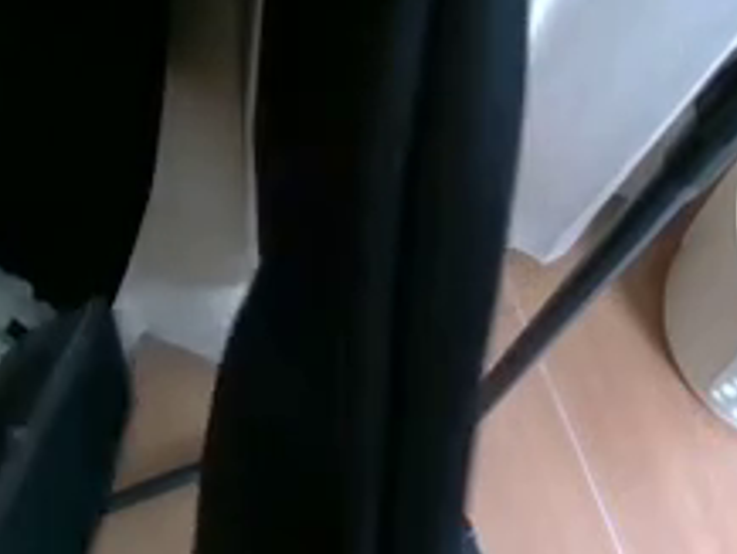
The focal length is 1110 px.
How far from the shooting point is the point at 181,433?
3.914ft

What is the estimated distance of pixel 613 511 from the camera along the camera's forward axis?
121.3 centimetres

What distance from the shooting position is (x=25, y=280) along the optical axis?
0.313m

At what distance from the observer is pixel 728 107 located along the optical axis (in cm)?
45.3

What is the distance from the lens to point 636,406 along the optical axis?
1268 millimetres

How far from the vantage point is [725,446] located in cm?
125.8

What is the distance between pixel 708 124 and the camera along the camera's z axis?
1.540ft

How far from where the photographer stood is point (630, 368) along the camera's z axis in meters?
1.287
